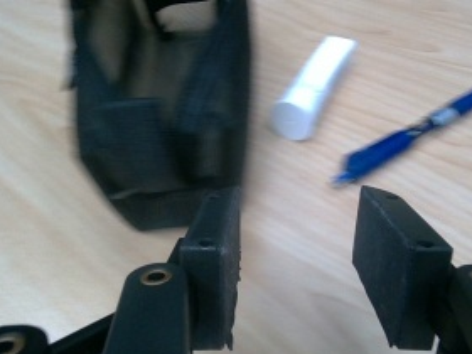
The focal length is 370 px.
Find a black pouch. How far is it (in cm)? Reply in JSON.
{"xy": [162, 61], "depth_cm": 27.4}
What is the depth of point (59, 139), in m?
0.226
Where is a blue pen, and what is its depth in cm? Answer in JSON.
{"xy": [366, 159], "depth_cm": 19.7}
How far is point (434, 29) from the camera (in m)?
0.295
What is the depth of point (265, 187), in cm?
19.8
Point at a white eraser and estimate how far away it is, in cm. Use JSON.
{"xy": [299, 107], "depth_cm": 20.1}
